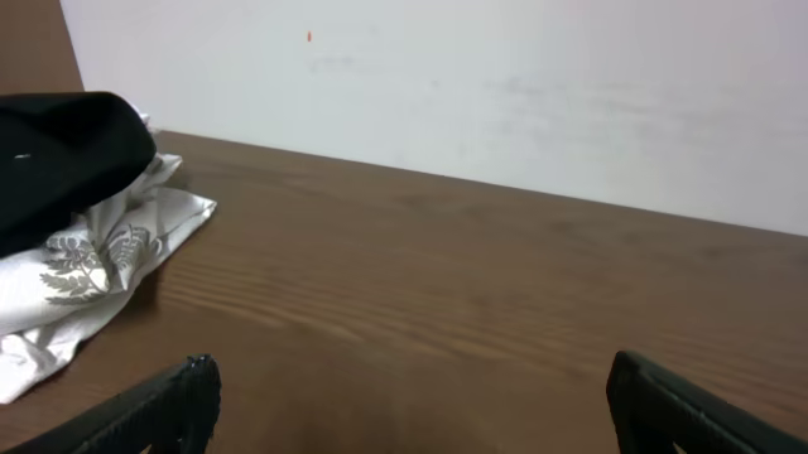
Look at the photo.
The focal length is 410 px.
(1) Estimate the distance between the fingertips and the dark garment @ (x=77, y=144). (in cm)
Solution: 31.1
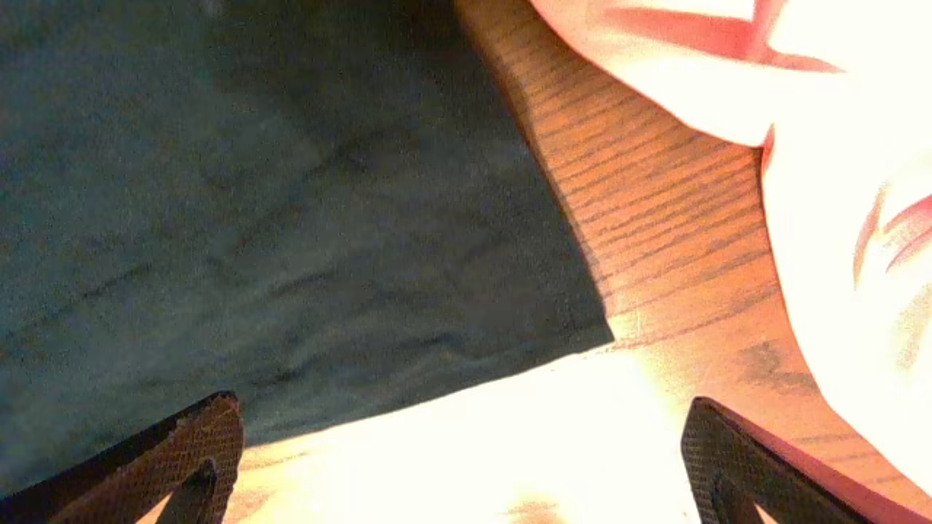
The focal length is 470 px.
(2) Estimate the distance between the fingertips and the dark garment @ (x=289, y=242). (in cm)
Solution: 10.1
